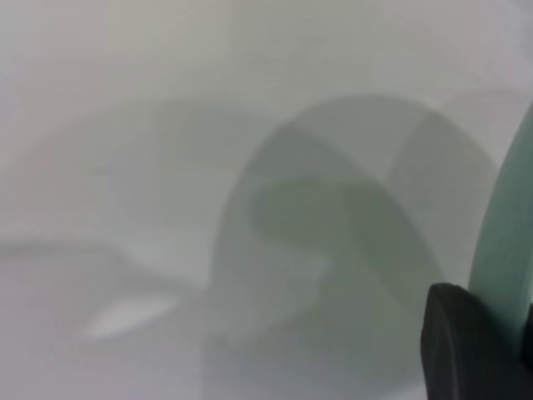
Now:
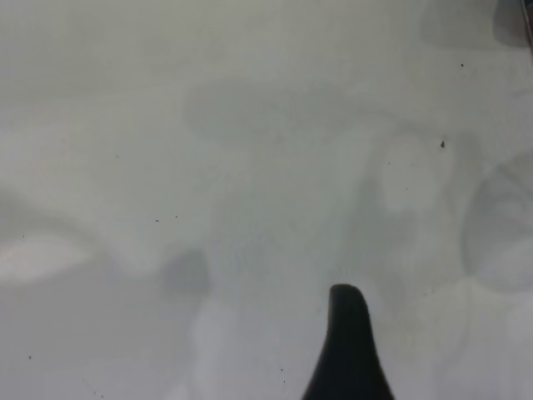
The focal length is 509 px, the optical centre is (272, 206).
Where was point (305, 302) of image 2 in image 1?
out of view
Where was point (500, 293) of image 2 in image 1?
out of view
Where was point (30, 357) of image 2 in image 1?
out of view
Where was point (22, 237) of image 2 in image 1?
[96, 360]
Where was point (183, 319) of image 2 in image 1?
out of view
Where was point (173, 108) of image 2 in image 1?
[273, 221]
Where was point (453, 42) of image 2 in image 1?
out of view
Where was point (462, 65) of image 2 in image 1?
out of view
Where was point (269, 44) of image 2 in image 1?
[379, 157]
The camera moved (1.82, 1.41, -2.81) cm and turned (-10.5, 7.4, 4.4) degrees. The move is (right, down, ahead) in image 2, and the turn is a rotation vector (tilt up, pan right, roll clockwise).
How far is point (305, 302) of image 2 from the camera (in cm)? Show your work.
Match in image 1: out of view, so can't triangulate
Depth by eye ≈ 28.3 cm
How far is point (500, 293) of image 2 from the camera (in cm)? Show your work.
Match in image 1: out of view, so can't triangulate
Depth by eye ≈ 38.6 cm
